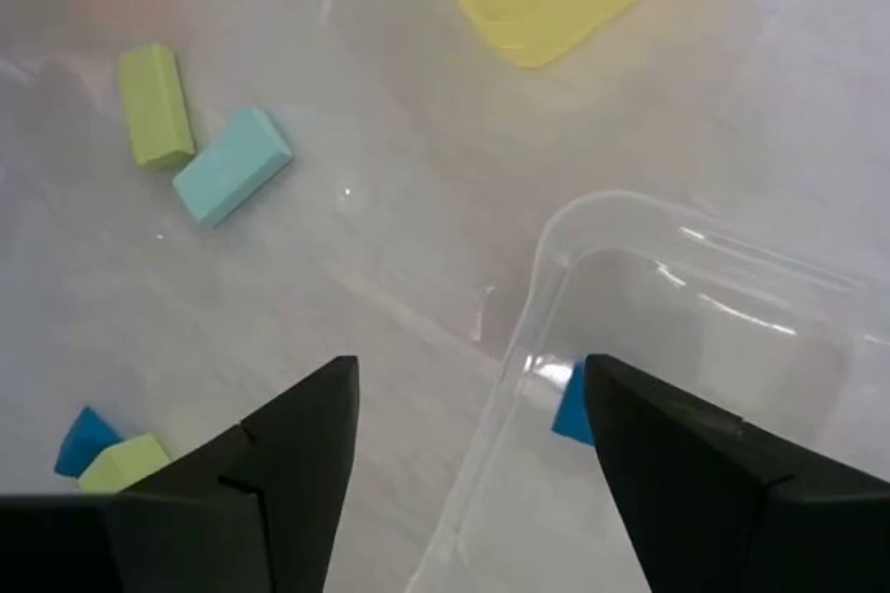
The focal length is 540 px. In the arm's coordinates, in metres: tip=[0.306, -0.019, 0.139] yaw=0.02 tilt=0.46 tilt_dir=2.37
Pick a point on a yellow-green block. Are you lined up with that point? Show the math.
Yellow-green block: at (149, 76)
Spot straight below the gripper: (562, 325)
Offset right in the image: about -0.211 m
Offset up in the image: about 0.128 m
Image right, in the arm's axes = (cos(yaw), sin(yaw)) = (cos(0.02), sin(0.02)) = (1.000, 0.020)
Image up, in the arm's axes = (-sin(yaw), cos(yaw)) = (-0.020, 1.000)
Move = offset right * image right + offset up * image up = -0.211 * (1.000, 0.020) + 0.128 * (-0.020, 1.000) = (-0.214, 0.124) m
New position = tip + move = (0.306, -0.019) + (-0.214, 0.124) = (0.092, 0.105) m
Distance to move = sqrt((-0.214)^2 + 0.124^2) = 0.247 m
Lined up (within 0.02 m)? 0.247 >= 0.02, so no
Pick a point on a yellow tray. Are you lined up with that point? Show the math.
Yellow tray: at (533, 30)
Spot straight below the gripper: (562, 325)
Offset right in the image: about -0.014 m
Offset up in the image: about 0.135 m
Image right, in the arm's axes = (cos(yaw), sin(yaw)) = (cos(0.02), sin(0.02)) = (1.000, 0.020)
Image up, in the arm's axes = (-sin(yaw), cos(yaw)) = (-0.020, 1.000)
Move = offset right * image right + offset up * image up = -0.014 * (1.000, 0.020) + 0.135 * (-0.020, 1.000) = (-0.017, 0.135) m
New position = tip + move = (0.306, -0.019) + (-0.017, 0.135) = (0.289, 0.116) m
Distance to move = sqrt((-0.017)^2 + 0.135^2) = 0.136 m
Lined up (within 0.02 m)? 0.136 >= 0.02, so no
